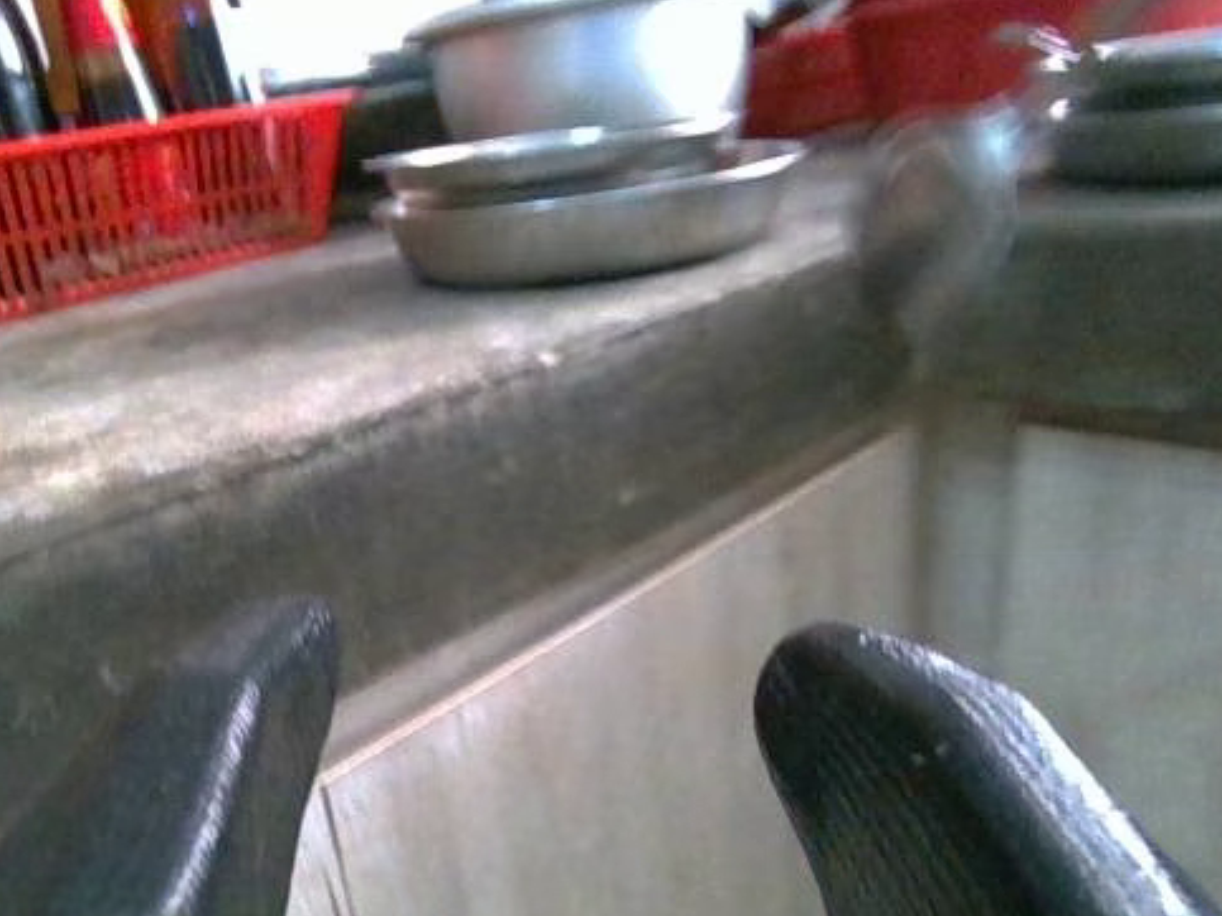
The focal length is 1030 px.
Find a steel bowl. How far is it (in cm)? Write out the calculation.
Location: (633, 46)
Endpoints: (437, 76), (749, 29)
Span in pixels = sqrt((749 - 437)**2 + (76 - 29)**2) = 316 px
True span ~ 19.2 cm
Distance = focal length * true span / span in pixels = 1030 * 19.2 / 316 = 62.6 cm
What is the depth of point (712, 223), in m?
0.396
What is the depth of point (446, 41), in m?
0.619
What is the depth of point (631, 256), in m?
0.390
